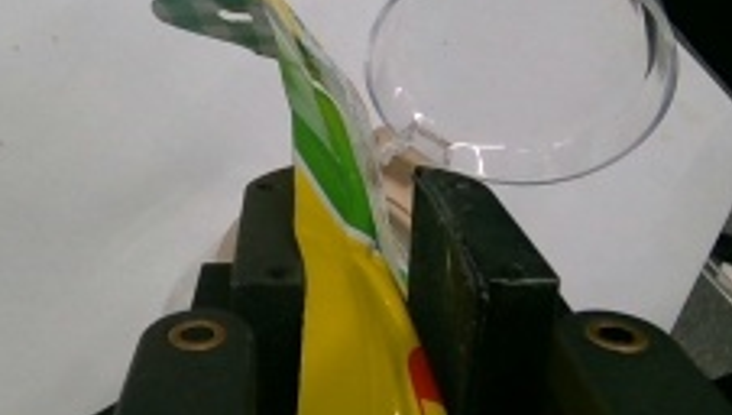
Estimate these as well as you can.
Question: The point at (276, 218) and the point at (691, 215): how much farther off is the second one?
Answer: 33 centimeters

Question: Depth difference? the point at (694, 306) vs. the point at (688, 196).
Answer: 91 centimeters

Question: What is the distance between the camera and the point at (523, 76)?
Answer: 21 centimeters

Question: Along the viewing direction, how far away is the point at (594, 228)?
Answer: 39 centimeters

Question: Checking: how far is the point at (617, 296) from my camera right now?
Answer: 38 centimeters

